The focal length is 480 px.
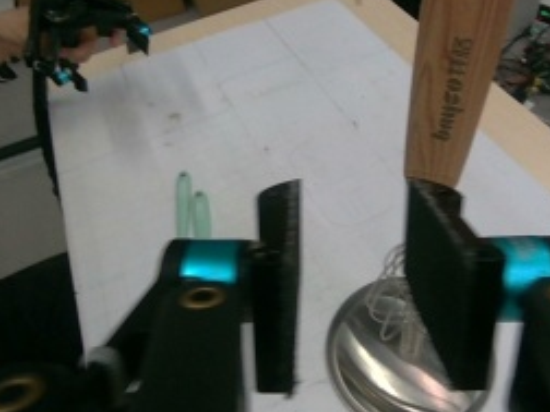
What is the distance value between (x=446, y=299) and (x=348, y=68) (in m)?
0.654

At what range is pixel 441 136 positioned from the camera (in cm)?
14.0

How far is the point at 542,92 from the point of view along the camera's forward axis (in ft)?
4.940

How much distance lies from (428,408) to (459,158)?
0.980ft

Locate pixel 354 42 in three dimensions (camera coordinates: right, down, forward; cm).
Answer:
(12.5, -25.5, 72.8)

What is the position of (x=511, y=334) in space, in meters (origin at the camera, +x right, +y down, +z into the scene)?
(0.210, 0.114, 0.407)

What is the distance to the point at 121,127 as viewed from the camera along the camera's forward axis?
681mm

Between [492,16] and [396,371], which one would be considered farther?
[396,371]

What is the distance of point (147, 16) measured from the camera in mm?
2108

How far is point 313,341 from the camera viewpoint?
17.25 inches

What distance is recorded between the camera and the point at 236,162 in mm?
602

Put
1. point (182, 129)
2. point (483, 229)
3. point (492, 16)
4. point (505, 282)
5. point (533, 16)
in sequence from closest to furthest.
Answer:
point (505, 282)
point (492, 16)
point (483, 229)
point (182, 129)
point (533, 16)

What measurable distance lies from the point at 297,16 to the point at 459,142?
724 mm

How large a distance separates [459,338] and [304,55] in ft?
2.289

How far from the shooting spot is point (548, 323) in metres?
0.059

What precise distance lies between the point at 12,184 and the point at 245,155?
1279 mm

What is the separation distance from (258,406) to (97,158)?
403 mm

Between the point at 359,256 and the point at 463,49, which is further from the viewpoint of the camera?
the point at 359,256

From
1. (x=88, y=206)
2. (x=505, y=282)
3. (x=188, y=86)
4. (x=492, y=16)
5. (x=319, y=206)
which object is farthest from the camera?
(x=188, y=86)

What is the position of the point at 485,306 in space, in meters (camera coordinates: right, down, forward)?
(0.033, 0.016, 0.072)

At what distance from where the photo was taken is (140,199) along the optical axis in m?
0.587

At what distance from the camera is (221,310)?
0.219 ft

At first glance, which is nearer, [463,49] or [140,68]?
[463,49]
